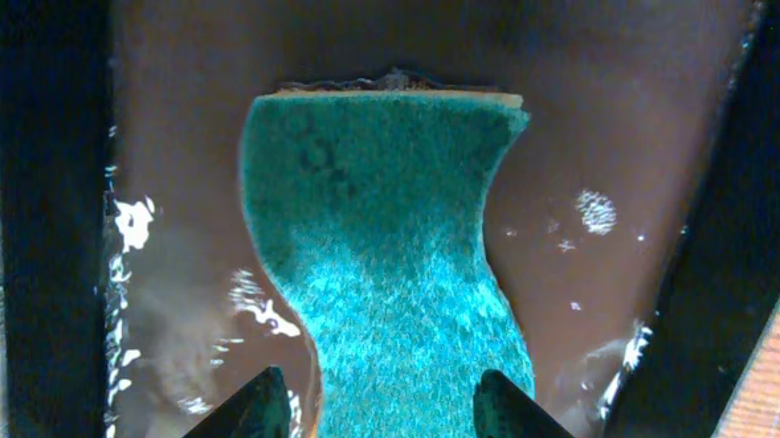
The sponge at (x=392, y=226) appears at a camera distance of 129 millimetres.
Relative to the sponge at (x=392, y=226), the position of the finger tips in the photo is lower.
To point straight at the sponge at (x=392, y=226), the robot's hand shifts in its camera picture up.
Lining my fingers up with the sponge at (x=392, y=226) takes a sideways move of 4 millimetres to the right.
